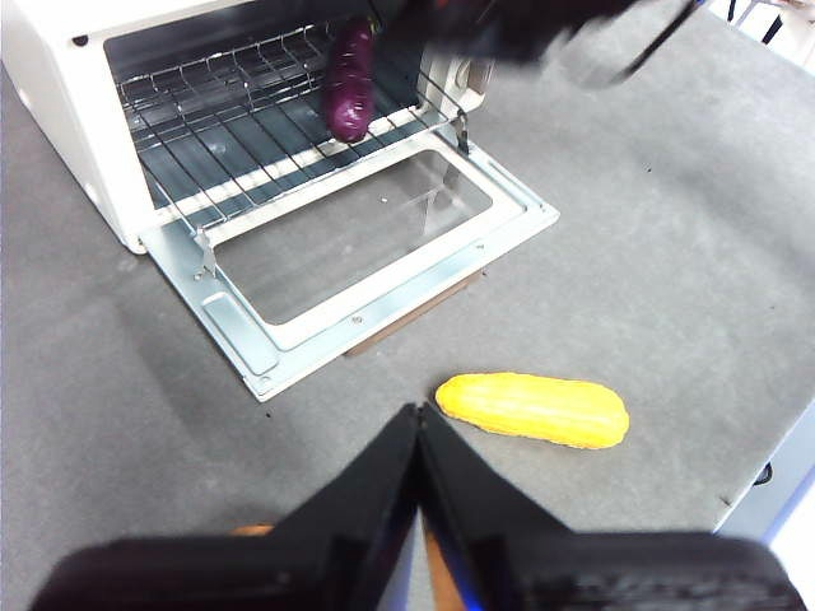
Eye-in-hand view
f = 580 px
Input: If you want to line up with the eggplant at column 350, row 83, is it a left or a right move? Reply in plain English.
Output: In the photo, the eggplant at column 350, row 83 is found to the left of the gripper.
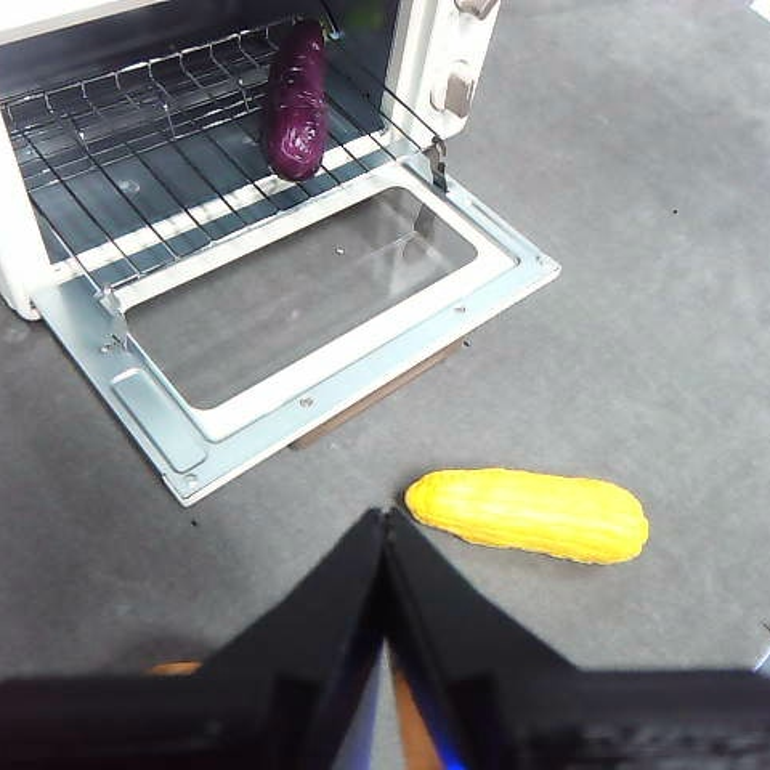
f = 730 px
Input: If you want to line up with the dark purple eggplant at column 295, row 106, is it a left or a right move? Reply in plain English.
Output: In the photo, the dark purple eggplant at column 295, row 106 is found to the left of the gripper.
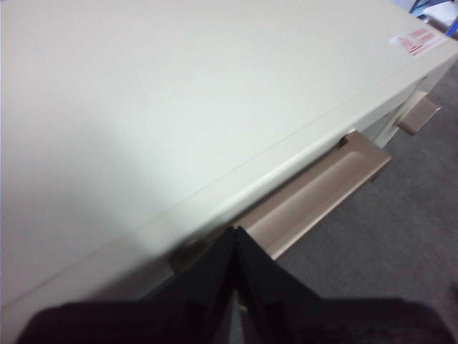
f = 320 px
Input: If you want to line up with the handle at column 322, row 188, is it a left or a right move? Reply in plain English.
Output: In the photo, the handle at column 322, row 188 is found to the right of the gripper.
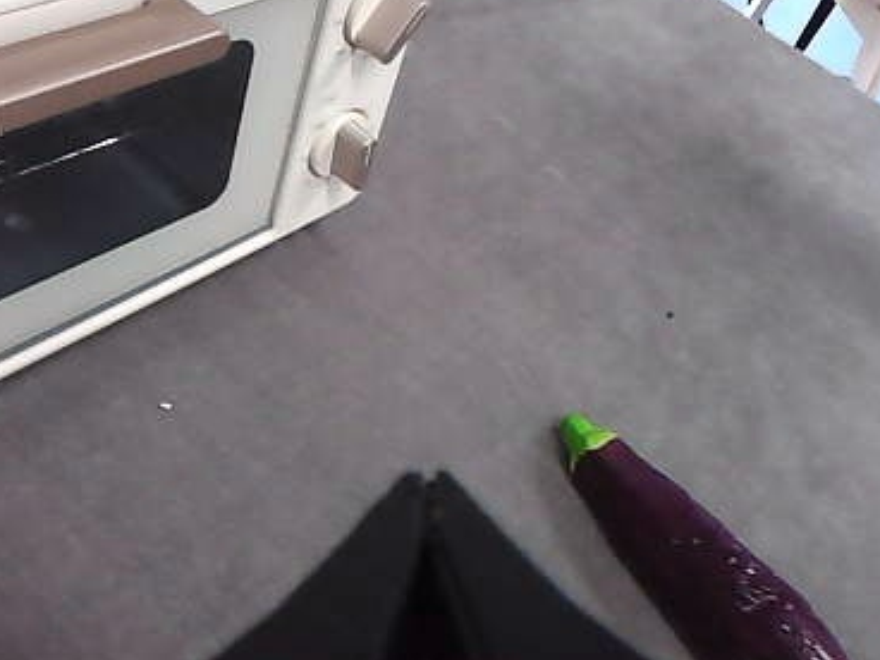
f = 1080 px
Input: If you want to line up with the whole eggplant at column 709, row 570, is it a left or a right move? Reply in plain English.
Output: In the photo, the whole eggplant at column 709, row 570 is found to the right of the gripper.
